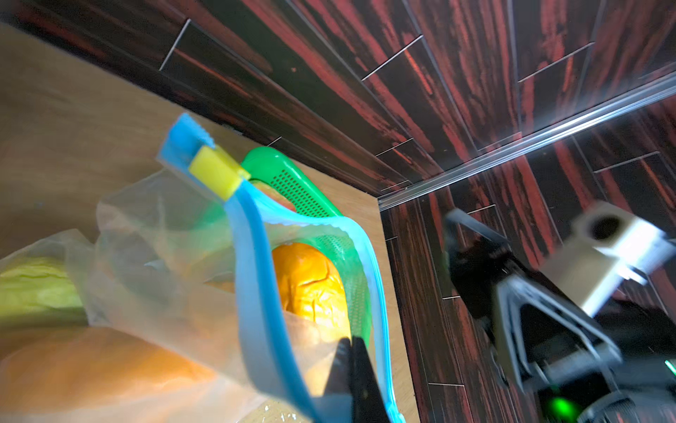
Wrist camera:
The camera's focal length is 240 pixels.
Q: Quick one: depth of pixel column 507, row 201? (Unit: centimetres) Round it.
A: about 70 cm
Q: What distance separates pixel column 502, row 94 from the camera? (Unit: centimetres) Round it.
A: about 50 cm
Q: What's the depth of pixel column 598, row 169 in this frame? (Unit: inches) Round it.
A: about 23 in
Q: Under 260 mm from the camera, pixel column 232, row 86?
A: no
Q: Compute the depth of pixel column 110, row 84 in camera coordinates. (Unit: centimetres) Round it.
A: about 34 cm
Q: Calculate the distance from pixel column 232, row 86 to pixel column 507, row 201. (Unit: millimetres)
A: about 750 mm
